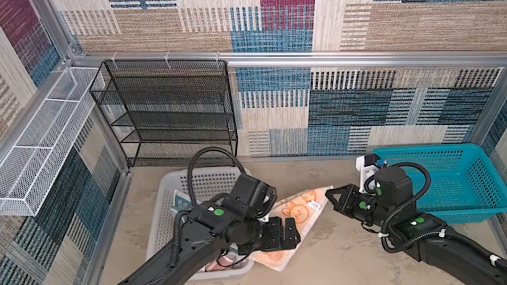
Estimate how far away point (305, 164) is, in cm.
125.1
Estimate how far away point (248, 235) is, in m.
0.67
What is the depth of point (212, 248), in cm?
55.2
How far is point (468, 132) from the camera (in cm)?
120.2
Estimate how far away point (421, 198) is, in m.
0.67
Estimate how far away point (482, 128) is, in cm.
114.8
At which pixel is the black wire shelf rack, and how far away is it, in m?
(182, 116), 1.130 m
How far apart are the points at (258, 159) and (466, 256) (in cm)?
83.6
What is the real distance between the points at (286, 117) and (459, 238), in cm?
70.6
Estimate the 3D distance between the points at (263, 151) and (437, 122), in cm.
58.2
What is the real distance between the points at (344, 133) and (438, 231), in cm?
65.4
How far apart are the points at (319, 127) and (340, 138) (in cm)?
9.1
